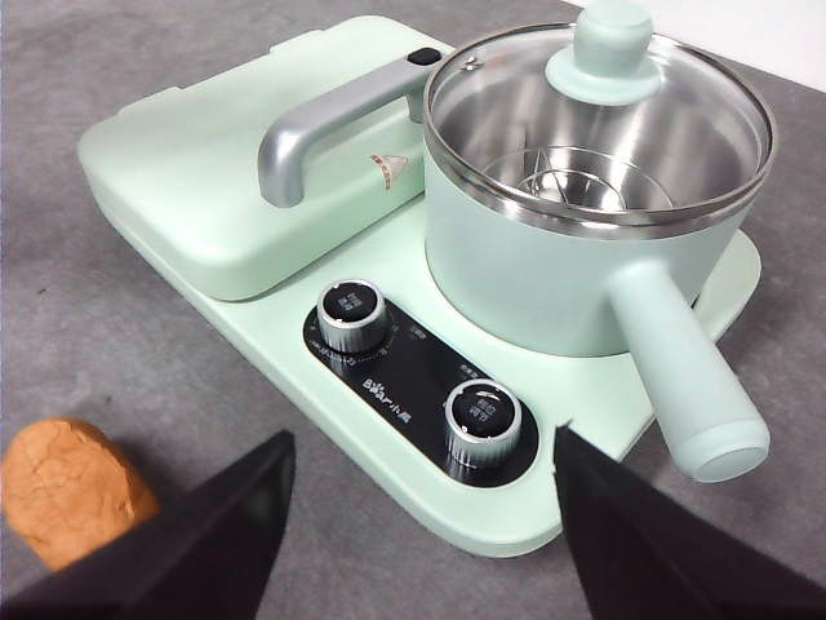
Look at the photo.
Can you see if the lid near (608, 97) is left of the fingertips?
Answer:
no
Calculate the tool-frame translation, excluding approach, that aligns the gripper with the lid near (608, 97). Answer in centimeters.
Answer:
right by 8.2 centimeters, up by 6.5 centimeters
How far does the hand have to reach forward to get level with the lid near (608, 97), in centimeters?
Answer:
17.3 centimeters
